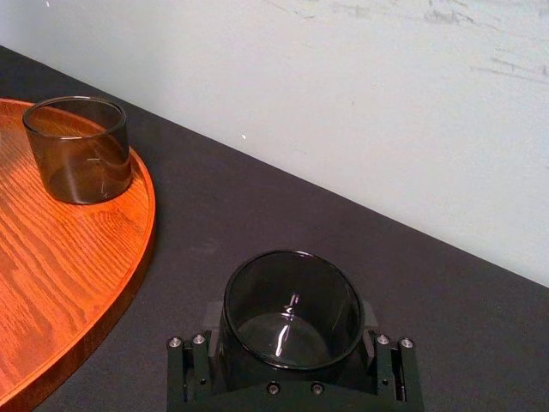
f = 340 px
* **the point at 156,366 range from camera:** 18.3 centimetres
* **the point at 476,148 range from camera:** 26.9 centimetres
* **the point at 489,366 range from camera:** 21.9 centimetres
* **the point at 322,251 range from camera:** 27.5 centimetres
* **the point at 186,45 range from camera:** 34.8 centimetres
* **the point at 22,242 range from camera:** 22.3 centimetres
